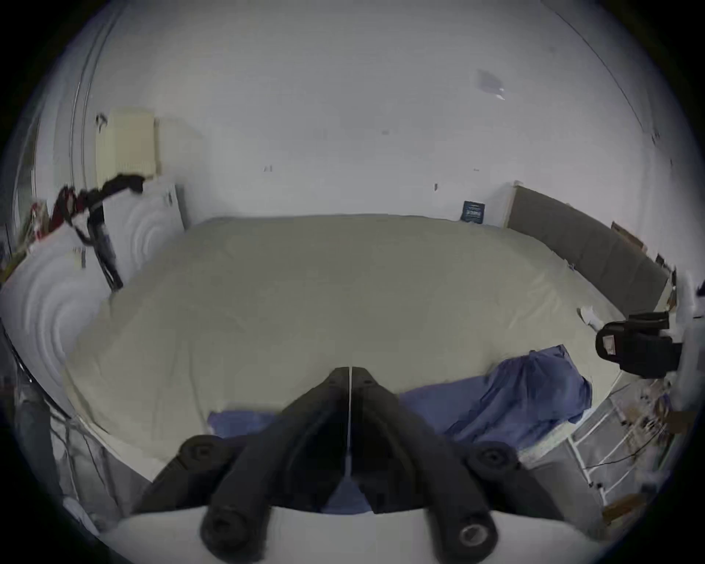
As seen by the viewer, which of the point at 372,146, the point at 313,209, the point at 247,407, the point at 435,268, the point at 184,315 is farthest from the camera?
the point at 313,209

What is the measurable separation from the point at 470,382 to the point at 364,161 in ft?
3.587

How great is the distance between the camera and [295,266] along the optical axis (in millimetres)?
579

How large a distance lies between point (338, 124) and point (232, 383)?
1.162 m

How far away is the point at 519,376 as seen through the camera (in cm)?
25.1

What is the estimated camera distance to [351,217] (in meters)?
1.038

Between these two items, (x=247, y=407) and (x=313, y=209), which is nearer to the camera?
(x=247, y=407)

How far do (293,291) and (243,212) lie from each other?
0.927m

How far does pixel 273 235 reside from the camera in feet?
2.594

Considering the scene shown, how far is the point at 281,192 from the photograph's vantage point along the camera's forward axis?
1.063 m

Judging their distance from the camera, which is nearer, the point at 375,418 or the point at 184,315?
the point at 375,418

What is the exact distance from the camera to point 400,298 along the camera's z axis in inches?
18.58

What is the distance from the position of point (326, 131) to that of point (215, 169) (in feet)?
2.244

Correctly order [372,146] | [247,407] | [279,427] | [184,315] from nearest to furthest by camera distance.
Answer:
[279,427] → [247,407] → [184,315] → [372,146]

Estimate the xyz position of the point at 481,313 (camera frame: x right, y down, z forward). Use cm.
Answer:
(30.5, 7.3, 43.3)

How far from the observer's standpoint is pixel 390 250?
0.692 meters

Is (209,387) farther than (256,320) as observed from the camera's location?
No

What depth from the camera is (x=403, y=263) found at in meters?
0.616

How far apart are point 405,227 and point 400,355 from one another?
0.703 metres

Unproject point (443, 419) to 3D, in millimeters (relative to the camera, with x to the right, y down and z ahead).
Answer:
(123, 187, 228)

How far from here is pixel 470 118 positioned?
838 mm

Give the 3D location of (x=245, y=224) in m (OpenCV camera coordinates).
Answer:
(-0.534, -0.291, 0.926)

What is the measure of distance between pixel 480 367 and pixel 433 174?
3.599 feet
